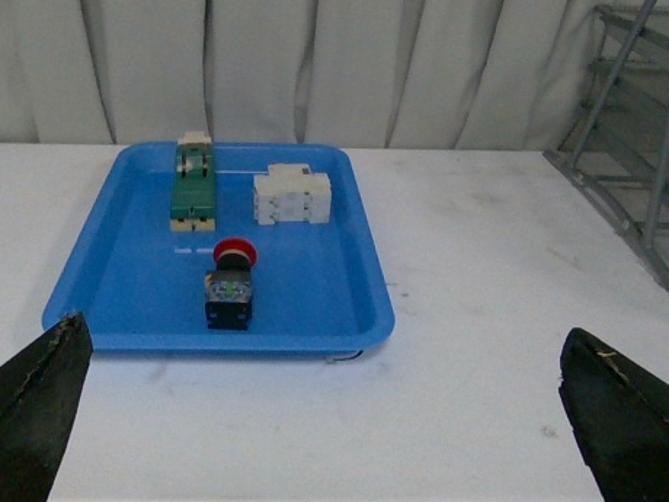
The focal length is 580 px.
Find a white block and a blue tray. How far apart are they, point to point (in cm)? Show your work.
White block: pixel (291, 197), depth ~ 58.6 cm
Blue tray: pixel (134, 296), depth ~ 49.7 cm
Offset in the image plane ~ 16.3 cm
Depth offset = 58.6 - 49.7 = 8.9 cm
Total distance = sqrt(offset in the image plane**2 + depth offset**2) = sqrt(16.3**2 + 8.9**2) = 18.6 cm
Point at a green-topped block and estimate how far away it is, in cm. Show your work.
Pixel: (192, 182)
Edges: (173, 181), (215, 181)
Apparent size = 215 - 173 = 42 px
Physical size ~ 4.3 cm
Distance = focal length * physical size / apparent size = 580 * 4.3 / 42 = 59.4 cm
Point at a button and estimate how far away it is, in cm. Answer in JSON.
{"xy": [231, 284], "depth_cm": 46.5}
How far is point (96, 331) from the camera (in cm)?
46.2
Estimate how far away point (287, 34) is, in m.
0.64
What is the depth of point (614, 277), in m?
0.53
